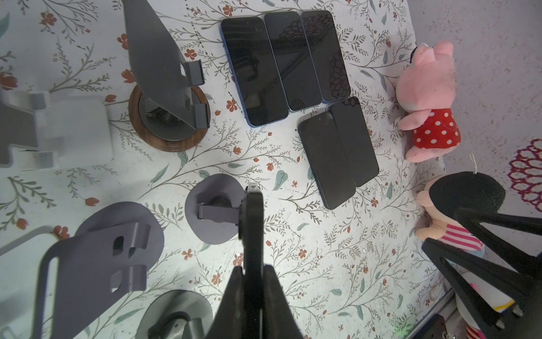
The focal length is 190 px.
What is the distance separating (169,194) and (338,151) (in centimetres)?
27.4

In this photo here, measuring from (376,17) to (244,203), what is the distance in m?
0.516

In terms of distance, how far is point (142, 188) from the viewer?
0.736ft

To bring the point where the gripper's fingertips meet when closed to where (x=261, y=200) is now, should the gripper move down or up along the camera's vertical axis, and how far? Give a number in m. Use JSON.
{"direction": "up", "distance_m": 0.038}

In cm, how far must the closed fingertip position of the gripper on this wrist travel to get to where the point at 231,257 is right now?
17.7

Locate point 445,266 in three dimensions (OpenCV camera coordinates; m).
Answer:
(0.174, 0.084, 0.173)

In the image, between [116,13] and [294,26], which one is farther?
[294,26]

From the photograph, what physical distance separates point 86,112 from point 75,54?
6.4 centimetres

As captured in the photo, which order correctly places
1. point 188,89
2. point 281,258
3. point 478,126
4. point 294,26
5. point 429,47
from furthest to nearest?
point 478,126, point 429,47, point 294,26, point 281,258, point 188,89

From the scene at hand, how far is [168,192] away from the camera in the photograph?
0.767ft

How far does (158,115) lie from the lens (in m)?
0.223

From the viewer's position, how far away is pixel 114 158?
0.216 meters

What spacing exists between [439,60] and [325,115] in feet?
0.766

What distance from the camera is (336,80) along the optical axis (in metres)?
0.338

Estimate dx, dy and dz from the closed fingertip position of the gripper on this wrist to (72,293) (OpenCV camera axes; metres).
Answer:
(-0.113, 0.023, 0.024)

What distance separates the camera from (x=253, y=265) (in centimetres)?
7.7

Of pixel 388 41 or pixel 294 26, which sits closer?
pixel 294 26

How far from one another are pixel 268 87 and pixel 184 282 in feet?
0.895

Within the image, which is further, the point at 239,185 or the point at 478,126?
the point at 478,126

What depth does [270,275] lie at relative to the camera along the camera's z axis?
8.1 centimetres

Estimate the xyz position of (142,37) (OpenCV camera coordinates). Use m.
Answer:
(-0.070, -0.076, 0.118)

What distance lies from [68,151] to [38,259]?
0.332 feet

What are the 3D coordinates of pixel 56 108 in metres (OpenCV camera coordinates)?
(-0.203, -0.057, 0.193)

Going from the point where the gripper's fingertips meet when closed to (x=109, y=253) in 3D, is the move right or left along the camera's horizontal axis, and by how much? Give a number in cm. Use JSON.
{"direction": "left", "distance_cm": 11.6}

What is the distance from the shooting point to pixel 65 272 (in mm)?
114

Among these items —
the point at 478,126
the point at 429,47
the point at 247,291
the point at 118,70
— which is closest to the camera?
the point at 247,291

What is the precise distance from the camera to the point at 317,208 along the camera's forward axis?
0.315 m
